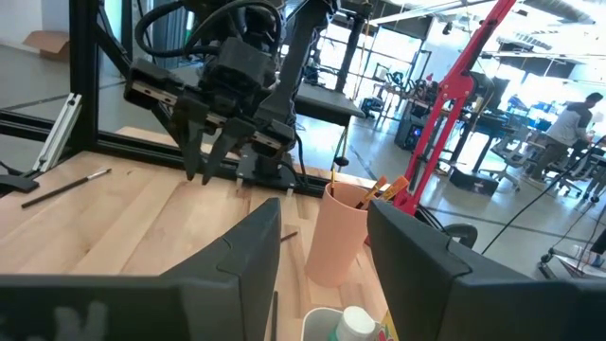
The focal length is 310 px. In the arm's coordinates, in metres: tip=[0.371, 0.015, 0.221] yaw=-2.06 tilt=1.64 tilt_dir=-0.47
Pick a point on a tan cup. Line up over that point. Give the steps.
Tan cup: at (339, 235)
Going straight down, the gripper lands: below the image
Error right in the image ≈ 0.072 m
Error up in the image ≈ 0.250 m
Image right, in the arm's axes = (cos(yaw), sin(yaw)) = (cos(-2.06), sin(-2.06)) = (-0.470, -0.883)
Image up, in the arm's axes = (-sin(yaw), cos(yaw)) = (0.883, -0.470)
Move = error right × image right + error up × image up = 0.072 × (-0.470, -0.883) + 0.250 × (0.883, -0.470) = (0.187, -0.181) m
Goal = tip + move = (0.371, 0.015) + (0.187, -0.181) = (0.558, -0.166) m
Length of the move = √(0.187² + (-0.181)²) = 0.260 m
Already lined up (within 0.02 m)? 0.260 ≥ 0.02, so no
